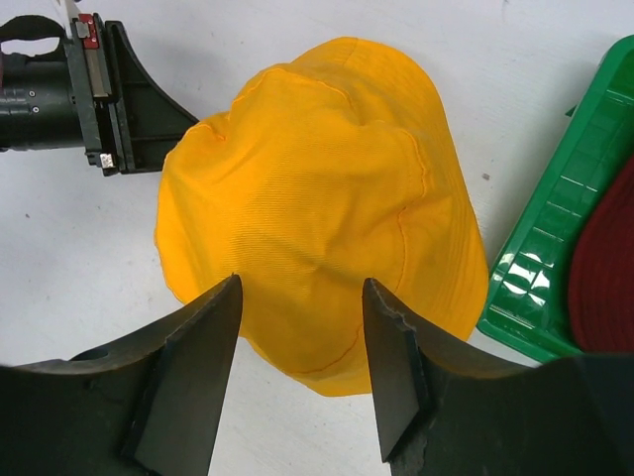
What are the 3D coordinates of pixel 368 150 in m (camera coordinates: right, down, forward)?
(0.022, -0.041, 0.171)

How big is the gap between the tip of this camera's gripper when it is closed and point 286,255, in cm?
1.6

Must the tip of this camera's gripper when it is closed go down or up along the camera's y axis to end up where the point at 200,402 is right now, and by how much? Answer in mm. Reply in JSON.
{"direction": "down", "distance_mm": 23}

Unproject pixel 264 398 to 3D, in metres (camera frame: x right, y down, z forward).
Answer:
(-0.057, 0.164, 0.411)

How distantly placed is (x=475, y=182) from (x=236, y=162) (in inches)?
10.65

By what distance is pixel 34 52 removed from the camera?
46.0 centimetres

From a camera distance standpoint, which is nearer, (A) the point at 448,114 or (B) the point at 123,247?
(A) the point at 448,114

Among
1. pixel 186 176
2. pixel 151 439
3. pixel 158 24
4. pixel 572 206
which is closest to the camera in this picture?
pixel 151 439

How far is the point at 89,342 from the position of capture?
461 mm

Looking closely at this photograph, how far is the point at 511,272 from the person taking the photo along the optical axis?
35.0 centimetres

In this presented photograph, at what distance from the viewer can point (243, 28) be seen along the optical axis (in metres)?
0.414

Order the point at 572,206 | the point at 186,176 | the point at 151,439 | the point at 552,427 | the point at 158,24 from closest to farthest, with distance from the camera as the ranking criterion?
the point at 552,427, the point at 151,439, the point at 186,176, the point at 572,206, the point at 158,24

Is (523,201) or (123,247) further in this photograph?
(123,247)

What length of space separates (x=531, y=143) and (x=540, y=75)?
61 mm

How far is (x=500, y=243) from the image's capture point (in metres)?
0.357

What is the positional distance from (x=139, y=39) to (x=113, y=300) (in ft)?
1.002

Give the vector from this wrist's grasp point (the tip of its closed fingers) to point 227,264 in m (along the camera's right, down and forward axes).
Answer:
(-0.031, -0.008, 0.013)

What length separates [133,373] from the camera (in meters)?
0.064

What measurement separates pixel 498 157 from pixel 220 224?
0.969ft

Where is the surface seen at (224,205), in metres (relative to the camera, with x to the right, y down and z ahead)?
(-0.038, -0.016, 0.159)

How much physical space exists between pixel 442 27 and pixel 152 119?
0.281 m

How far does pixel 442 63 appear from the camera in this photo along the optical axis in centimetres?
36.8

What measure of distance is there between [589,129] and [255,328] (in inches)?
13.48

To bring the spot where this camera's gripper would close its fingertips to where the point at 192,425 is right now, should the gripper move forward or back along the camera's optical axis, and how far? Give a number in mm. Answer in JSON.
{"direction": "back", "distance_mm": 58}

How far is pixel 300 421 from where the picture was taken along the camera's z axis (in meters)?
0.402

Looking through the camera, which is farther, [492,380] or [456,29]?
[456,29]

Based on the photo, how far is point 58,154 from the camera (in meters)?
0.470
